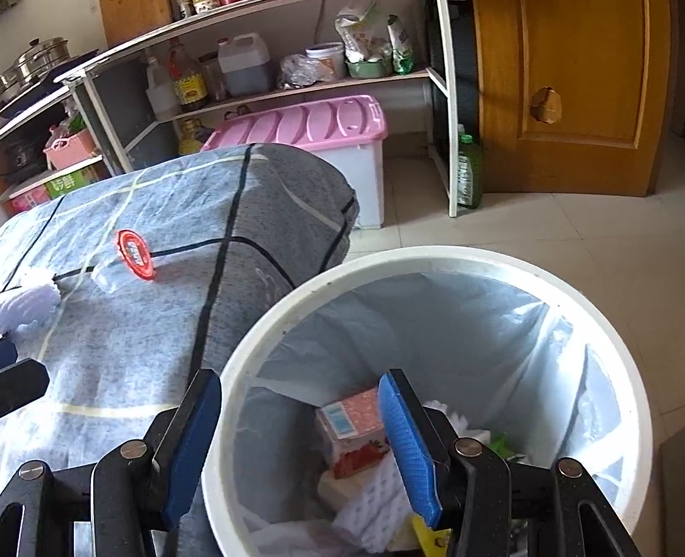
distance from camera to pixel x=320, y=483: 0.232 metres
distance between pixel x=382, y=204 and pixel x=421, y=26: 0.672 metres
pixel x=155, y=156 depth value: 1.152 metres
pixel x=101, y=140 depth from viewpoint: 0.878 metres
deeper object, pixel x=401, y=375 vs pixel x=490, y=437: Pixel x=490, y=437
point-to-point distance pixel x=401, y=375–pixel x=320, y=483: 0.172 metres
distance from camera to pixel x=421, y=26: 1.006 metres
